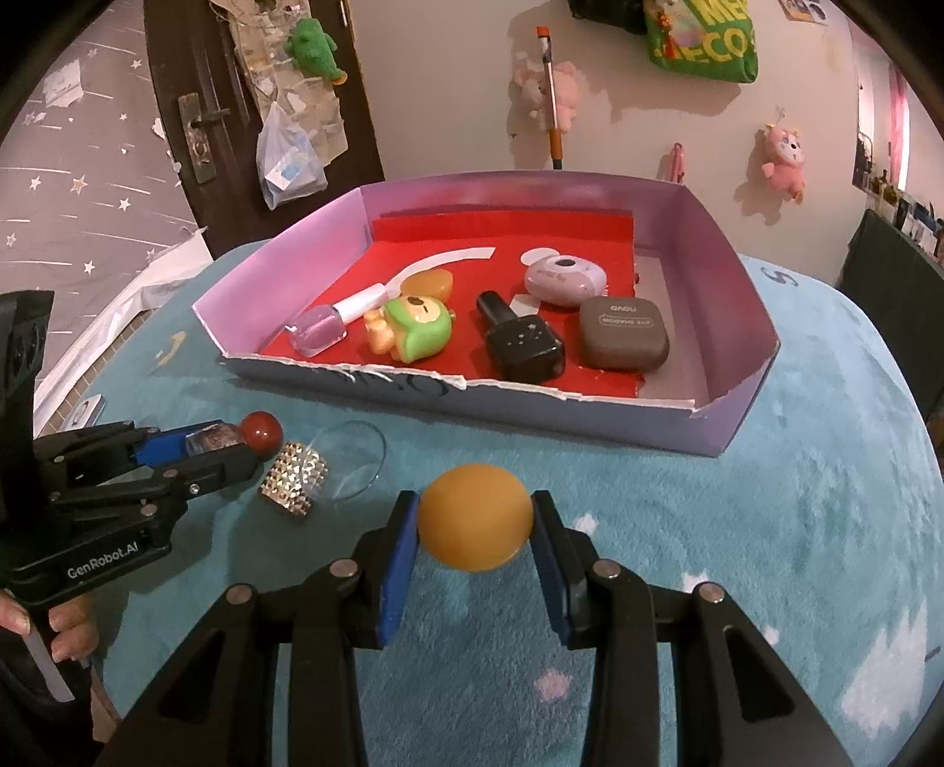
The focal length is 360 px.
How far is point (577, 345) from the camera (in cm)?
19.6
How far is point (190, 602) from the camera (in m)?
0.122
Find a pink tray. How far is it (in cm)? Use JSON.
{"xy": [590, 407], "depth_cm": 13.0}
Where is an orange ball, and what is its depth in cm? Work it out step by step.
Position in the image: (475, 517)
Edge pixels: (472, 464), (479, 572)
Apparent size = √((479 - 472)² + (572 - 464)²) = 108 px
Real size ≈ 3.5 cm
Depth = focal length · real size / apparent size = 360 · 3.5 / 108 = 11.7 cm
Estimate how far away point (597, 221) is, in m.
0.262
